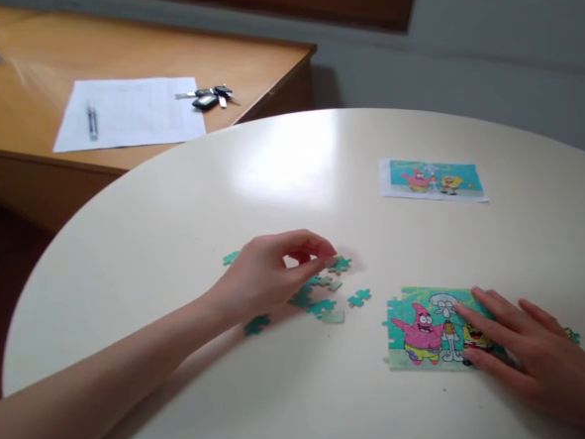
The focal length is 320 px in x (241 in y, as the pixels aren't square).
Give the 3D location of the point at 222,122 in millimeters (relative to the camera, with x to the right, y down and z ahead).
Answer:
(-114, -221, 639)

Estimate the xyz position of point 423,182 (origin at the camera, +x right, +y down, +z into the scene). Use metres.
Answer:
(0.179, -0.069, 0.421)

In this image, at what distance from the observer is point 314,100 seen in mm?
1088

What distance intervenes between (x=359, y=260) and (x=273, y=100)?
0.581 metres

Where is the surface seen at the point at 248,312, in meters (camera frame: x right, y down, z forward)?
(-0.031, 0.090, 0.231)

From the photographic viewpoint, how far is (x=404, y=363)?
0.755 feet

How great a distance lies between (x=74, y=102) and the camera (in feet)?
2.213

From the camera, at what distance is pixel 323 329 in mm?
266

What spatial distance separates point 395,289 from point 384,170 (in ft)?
0.795

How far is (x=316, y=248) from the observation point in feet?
0.915

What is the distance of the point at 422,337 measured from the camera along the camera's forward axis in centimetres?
24.6

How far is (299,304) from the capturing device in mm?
287

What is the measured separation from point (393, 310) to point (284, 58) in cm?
86.8

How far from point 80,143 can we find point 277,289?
49.8 cm

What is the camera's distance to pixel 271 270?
24.1 centimetres

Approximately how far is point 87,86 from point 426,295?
77.6cm

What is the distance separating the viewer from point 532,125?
0.994 metres

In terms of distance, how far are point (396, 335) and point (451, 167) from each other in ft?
1.114
